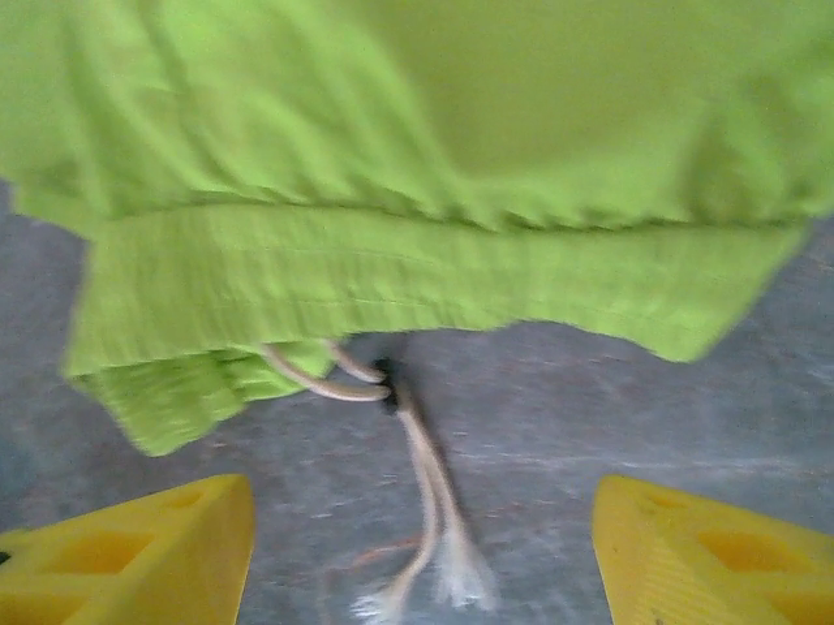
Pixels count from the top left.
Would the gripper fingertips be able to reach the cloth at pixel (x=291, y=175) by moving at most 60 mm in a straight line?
no

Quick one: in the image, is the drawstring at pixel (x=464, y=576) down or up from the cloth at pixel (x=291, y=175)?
down

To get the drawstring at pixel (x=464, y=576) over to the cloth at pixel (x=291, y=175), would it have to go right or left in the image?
left

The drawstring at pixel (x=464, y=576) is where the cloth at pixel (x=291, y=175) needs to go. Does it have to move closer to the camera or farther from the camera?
farther

